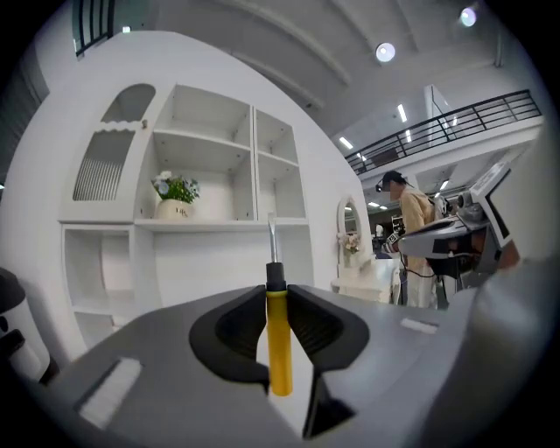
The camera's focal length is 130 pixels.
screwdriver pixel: [280, 341]
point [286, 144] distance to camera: 771 mm
